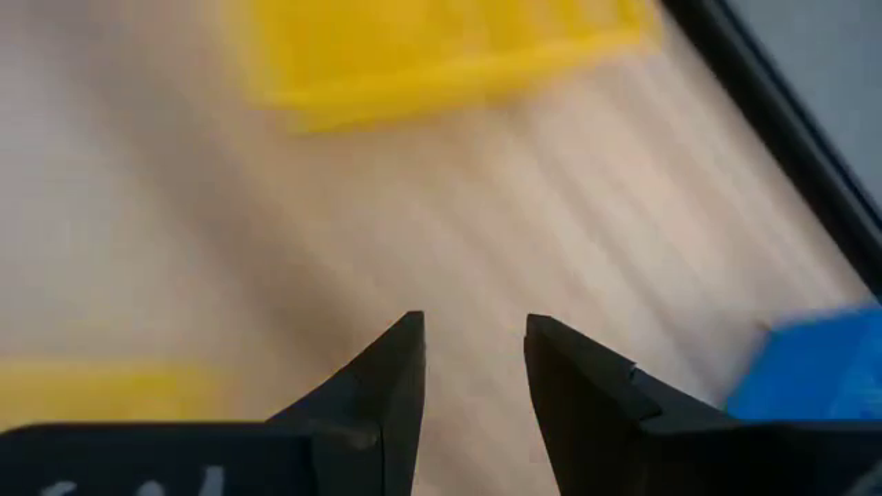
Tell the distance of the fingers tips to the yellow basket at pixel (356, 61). Something like 14.1 centimetres.
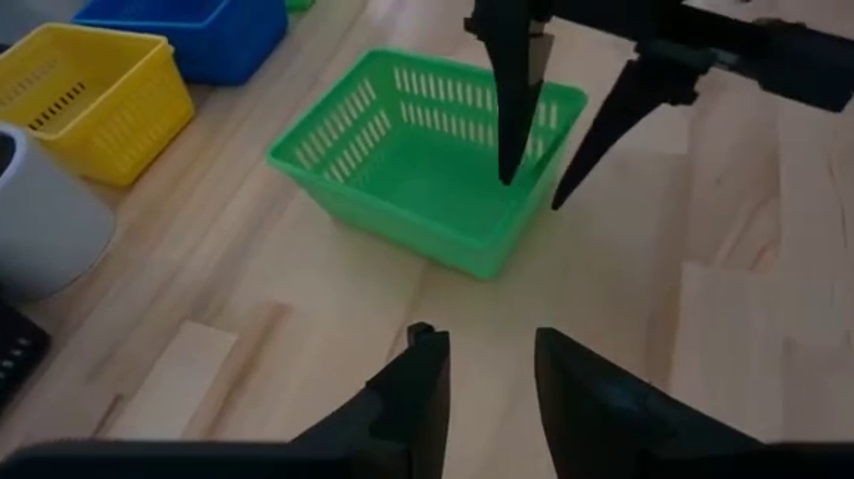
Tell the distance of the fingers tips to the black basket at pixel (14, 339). Something like 31.3 centimetres.
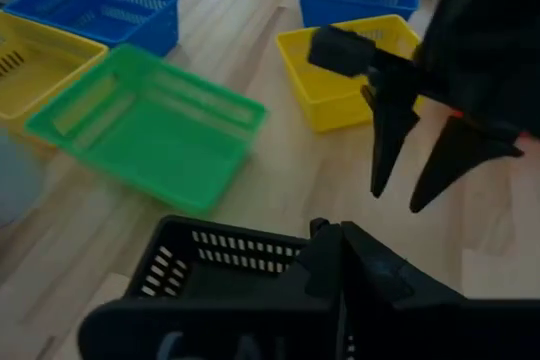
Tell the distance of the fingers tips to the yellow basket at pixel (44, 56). Something like 44.8 centimetres.
